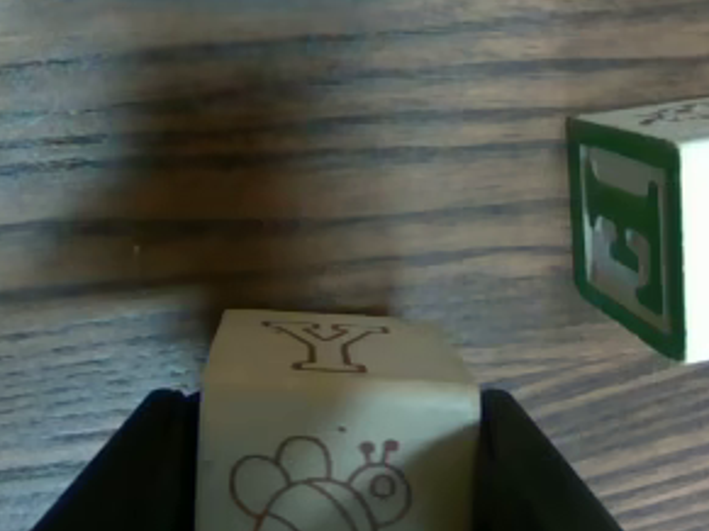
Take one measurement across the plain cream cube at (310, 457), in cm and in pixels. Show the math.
True size ≈ 2.9 cm
Edge pixels: (198, 451), (471, 466)
Size in the image = √((471 - 198)² + (466 - 451)²) = 273 px
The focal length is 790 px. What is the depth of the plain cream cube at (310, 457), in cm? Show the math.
Depth = focal length · true size / size in the image = 790 · 2.9 / 273 = 8.4 cm
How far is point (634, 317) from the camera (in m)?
0.112
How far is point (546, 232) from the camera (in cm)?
12.8
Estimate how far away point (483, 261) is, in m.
0.127
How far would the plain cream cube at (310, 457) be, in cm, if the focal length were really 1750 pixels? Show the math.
Depth = focal length · true size / size in the image = 1750 · 2.9 / 273 = 18.6 cm
